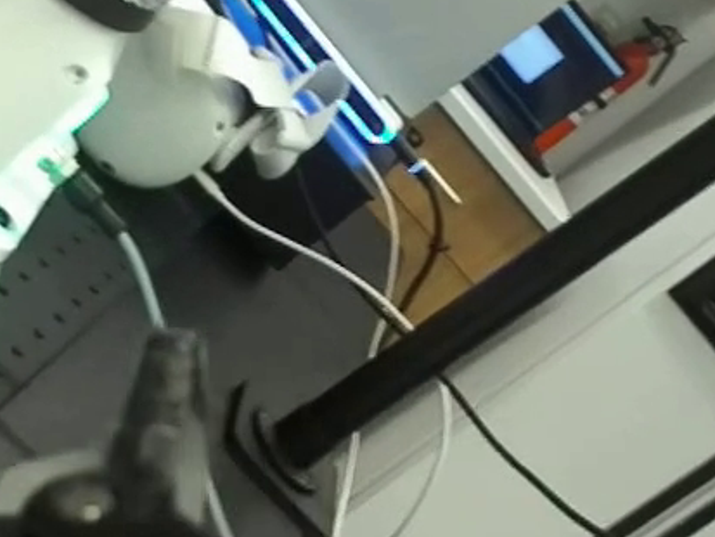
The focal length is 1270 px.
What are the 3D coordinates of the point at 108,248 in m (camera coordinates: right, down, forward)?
(-0.126, -0.010, 0.637)

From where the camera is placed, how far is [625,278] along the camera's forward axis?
1.886 m

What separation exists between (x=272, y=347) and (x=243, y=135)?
126mm

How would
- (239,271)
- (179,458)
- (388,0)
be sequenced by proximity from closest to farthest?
1. (179,458)
2. (239,271)
3. (388,0)

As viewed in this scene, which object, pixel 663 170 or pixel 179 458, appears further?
pixel 663 170

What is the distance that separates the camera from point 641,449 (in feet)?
6.391

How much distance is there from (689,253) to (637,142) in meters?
0.564

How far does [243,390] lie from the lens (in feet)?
2.206

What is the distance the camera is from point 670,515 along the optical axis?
6.485ft

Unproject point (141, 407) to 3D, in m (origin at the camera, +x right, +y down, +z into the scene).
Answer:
(-0.023, 0.015, 0.135)

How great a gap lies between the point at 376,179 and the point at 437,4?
127 mm

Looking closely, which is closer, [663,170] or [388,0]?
[663,170]

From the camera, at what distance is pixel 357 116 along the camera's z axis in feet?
2.844

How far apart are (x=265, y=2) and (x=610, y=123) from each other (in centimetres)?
171.3

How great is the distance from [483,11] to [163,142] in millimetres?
280

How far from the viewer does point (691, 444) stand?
6.358ft

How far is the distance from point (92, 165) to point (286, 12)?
0.193 metres

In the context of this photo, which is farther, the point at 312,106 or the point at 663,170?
the point at 312,106

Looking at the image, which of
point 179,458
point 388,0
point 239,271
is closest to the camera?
point 179,458

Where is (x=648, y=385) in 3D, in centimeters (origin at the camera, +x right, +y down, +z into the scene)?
(42.8, 17.1, 191.3)

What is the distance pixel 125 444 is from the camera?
0.421 ft

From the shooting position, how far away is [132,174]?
2.281 ft

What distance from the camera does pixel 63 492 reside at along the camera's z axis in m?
0.115
